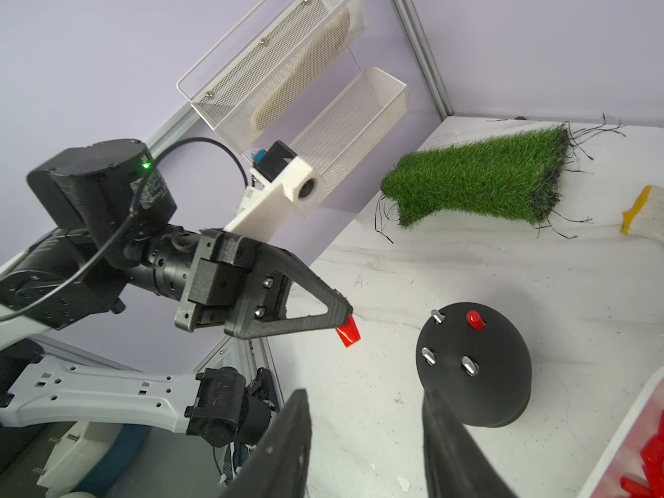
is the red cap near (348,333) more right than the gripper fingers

No

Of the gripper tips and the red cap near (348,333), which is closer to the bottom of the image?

The gripper tips are nearer the bottom of the image than the red cap near (348,333).

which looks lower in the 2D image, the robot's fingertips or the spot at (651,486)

In the 2D image, the spot at (651,486) appears lower than the robot's fingertips.

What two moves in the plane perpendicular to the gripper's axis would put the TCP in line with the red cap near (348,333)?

The gripper should go 1.1 cm to the left and 5.9 cm down.

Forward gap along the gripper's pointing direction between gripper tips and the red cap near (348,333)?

9.4 cm ahead.

